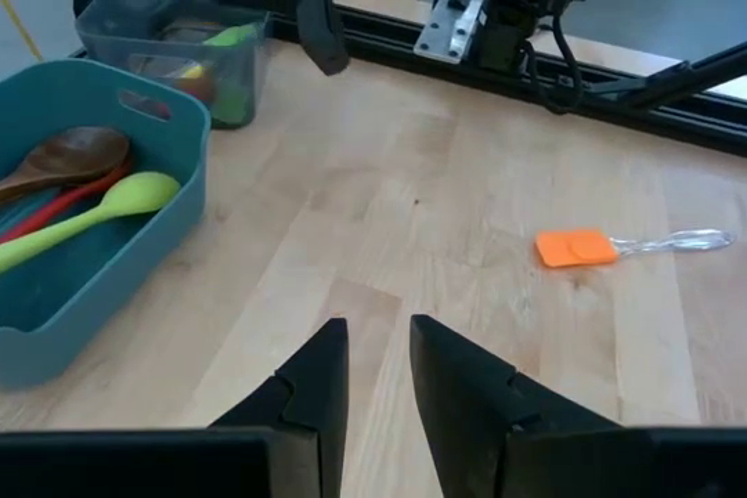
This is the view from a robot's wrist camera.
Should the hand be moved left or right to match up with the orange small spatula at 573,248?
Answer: Right
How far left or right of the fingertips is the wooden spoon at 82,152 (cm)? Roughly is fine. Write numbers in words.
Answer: Nineteen centimetres to the left
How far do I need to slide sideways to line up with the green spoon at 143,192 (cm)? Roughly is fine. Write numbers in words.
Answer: Fourteen centimetres to the left
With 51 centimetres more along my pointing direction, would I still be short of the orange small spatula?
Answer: No
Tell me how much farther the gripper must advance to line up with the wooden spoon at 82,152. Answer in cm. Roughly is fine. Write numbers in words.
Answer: Twenty-two centimetres
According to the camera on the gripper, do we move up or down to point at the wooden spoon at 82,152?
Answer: Up
